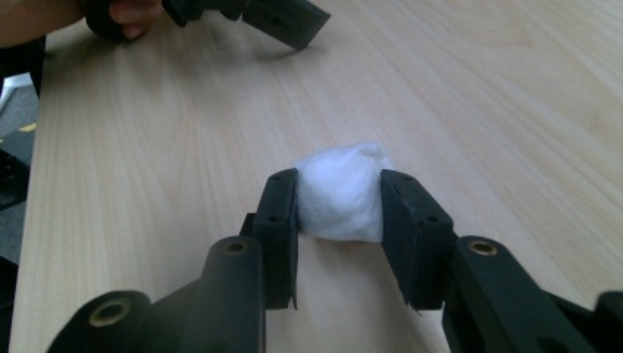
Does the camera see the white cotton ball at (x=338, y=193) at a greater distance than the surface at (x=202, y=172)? no
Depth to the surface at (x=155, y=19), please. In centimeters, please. around 20.8 centimeters
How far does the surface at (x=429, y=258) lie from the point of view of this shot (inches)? around 2.9 inches
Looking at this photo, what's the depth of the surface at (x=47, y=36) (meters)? around 0.227 meters
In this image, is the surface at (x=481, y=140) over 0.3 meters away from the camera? no
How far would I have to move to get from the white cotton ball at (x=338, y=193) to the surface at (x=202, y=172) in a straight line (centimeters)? around 7.9 centimeters
